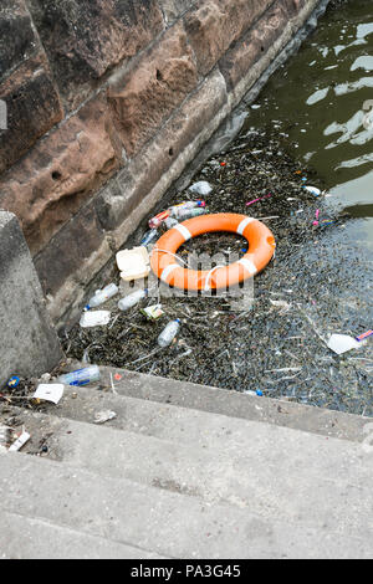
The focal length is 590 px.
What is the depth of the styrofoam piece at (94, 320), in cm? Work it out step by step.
Endpoints: (79, 320), (110, 318)
Physical span ≈ 18.8 cm
Span in pixels = sqrt((110 - 79)^2 + (320 - 318)^2) = 31 px
Distance = focal length * physical span / span in pixels = 590 * 18.8 / 31 = 357.8 cm
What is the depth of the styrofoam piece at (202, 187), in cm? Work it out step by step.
Endpoints: (188, 188), (212, 188)
Physical span ≈ 19.0 cm
Span in pixels = 212 - 188 = 24 px
Distance = focal length * physical span / span in pixels = 590 * 19.0 / 24 = 467.1 cm
